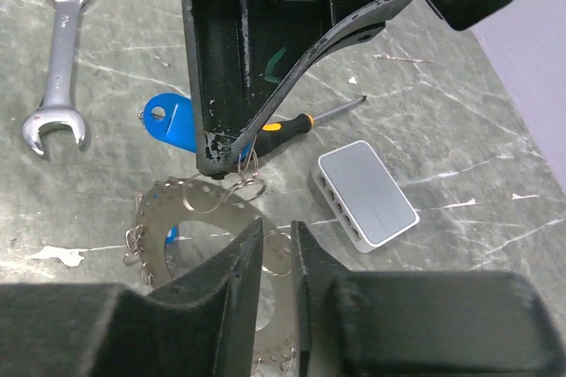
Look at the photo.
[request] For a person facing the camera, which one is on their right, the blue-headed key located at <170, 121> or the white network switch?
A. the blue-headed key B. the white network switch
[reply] A. the blue-headed key
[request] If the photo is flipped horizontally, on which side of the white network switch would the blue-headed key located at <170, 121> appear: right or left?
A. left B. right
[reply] B. right
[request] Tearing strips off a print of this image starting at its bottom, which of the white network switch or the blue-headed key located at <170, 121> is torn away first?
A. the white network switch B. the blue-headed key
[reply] A. the white network switch
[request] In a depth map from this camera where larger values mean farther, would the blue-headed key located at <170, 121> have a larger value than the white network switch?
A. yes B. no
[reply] B. no
